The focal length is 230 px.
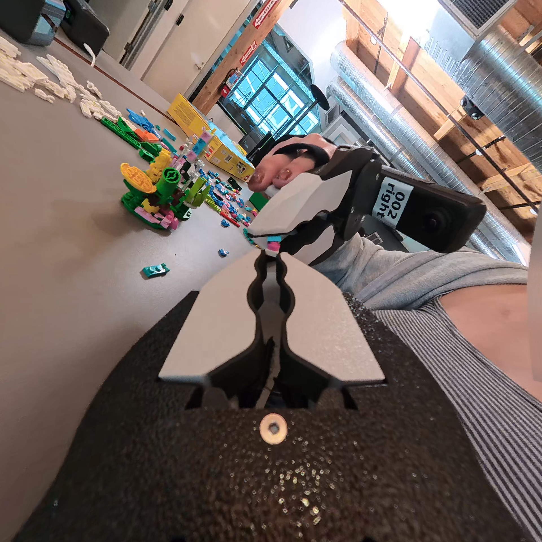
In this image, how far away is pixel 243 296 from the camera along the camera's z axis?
0.092 m

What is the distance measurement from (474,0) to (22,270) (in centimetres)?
315.7

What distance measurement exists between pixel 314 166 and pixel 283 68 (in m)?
6.524

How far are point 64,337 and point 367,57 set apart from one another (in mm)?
6438

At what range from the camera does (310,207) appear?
14.3 centimetres

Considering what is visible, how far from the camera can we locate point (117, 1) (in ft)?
10.742

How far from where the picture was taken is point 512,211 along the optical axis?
4.199 meters

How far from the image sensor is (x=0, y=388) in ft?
0.286

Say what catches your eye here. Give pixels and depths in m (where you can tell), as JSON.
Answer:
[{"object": "part-built lego model", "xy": [158, 193], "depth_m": 0.221}, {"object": "yellow box", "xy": [211, 146]}]

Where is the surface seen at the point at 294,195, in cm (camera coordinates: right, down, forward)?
(1.4, -4.5, 13.5)

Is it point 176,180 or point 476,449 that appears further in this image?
point 176,180

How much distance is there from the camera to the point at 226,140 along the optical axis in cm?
72.1

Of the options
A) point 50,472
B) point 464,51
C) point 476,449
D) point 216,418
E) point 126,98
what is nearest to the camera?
point 216,418

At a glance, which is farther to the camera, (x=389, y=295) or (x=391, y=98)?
(x=391, y=98)

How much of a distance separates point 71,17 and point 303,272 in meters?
0.648

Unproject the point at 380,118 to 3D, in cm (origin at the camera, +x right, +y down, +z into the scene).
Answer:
(208.1, -290.0, 431.4)

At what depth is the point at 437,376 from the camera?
201 millimetres

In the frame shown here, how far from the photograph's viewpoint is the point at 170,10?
3.230m
